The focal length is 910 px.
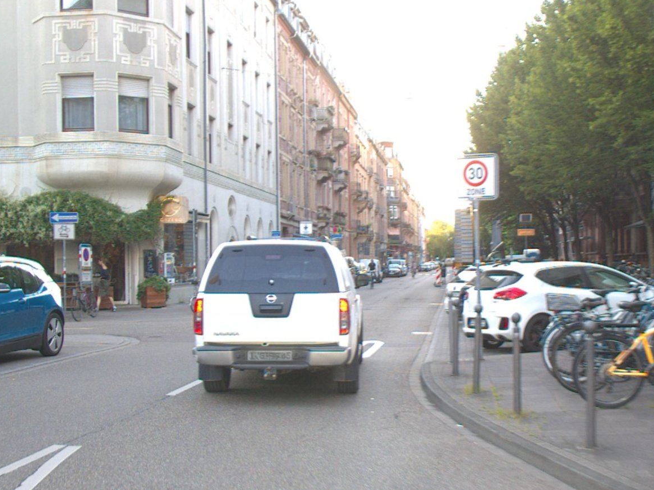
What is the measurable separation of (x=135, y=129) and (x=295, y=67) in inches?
1215

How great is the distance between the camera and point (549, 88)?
96.4ft

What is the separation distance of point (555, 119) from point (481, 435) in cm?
2292

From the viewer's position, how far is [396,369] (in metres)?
13.2

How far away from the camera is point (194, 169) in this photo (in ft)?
119

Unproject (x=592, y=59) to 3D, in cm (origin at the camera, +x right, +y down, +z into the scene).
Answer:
(708, -472, 2412)

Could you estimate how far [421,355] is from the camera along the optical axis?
15584mm

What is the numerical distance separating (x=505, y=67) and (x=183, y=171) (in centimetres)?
2030

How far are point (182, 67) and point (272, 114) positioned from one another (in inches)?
684

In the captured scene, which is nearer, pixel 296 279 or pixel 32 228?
pixel 296 279

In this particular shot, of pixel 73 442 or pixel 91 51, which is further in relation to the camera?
pixel 91 51

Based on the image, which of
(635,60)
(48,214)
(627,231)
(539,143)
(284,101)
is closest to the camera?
(635,60)

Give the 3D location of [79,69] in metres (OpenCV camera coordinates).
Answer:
(-7.86, -5.31, 29.22)

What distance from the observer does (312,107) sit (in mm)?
64874

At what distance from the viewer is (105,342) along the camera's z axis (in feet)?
58.7

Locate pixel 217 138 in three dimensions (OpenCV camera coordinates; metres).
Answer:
(-4.79, -4.44, 40.21)

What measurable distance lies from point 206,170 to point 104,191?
27.6 ft

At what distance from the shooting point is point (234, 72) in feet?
142

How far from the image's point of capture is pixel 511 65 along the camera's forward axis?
45.7 meters

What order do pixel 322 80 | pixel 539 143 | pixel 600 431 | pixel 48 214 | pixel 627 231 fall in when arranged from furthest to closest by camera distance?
pixel 322 80 → pixel 627 231 → pixel 539 143 → pixel 48 214 → pixel 600 431

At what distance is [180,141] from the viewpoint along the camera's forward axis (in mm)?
32067

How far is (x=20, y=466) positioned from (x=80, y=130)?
944 inches

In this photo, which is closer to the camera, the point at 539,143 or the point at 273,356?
the point at 273,356
